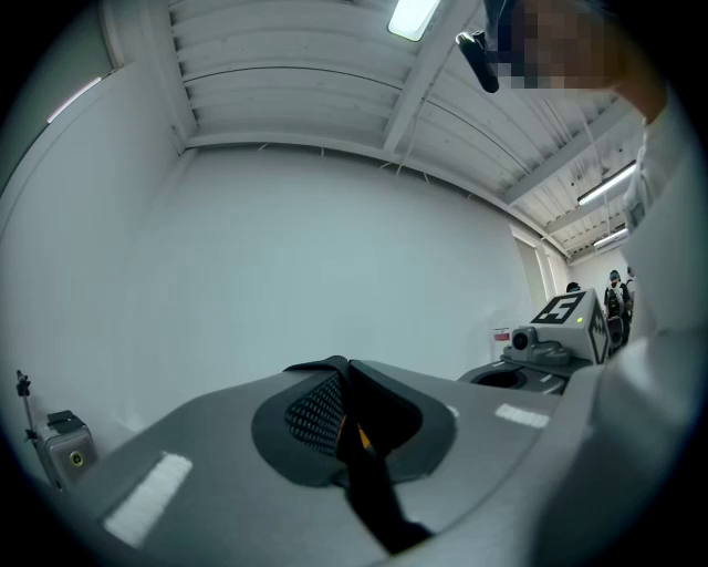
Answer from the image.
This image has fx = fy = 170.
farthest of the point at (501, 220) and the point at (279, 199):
point at (501, 220)
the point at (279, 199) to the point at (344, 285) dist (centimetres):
84.7
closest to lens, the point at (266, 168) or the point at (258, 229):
point at (258, 229)
